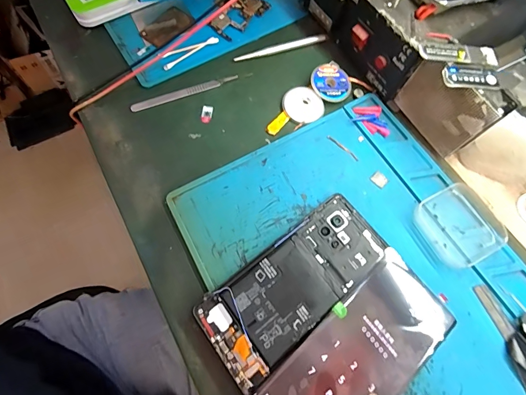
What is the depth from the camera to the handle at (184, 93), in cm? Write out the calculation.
Edges: (130, 109), (237, 76)
Actual size parallel to the image plane ≈ 12.3 cm
Size in the image = sqrt((237 - 130)^2 + (109 - 76)^2) = 112 px
Focal length ≈ 350 px
Distance from the camera = focal length * actual size / size in the image = 350 * 12.3 / 112 = 38.4 cm
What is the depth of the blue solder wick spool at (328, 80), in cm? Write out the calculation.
Edges: (310, 82), (351, 82)
Actual size parallel to the image plane ≈ 4.5 cm
Size in the image = 351 - 310 = 41 px
Distance from the camera = focal length * actual size / size in the image = 350 * 4.5 / 41 = 38.4 cm
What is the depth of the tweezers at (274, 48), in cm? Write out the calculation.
Edges: (233, 60), (327, 36)
Actual size parallel to the image plane ≈ 11.5 cm
Size in the image = sqrt((327 - 233)^2 + (60 - 36)^2) = 97 px
Distance from the camera = focal length * actual size / size in the image = 350 * 11.5 / 97 = 41.5 cm
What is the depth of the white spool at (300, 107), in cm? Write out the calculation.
Edges: (281, 105), (324, 105)
Actual size parallel to the image plane ≈ 4.6 cm
Size in the image = 324 - 281 = 43 px
Distance from the camera = focal length * actual size / size in the image = 350 * 4.6 / 43 = 37.4 cm
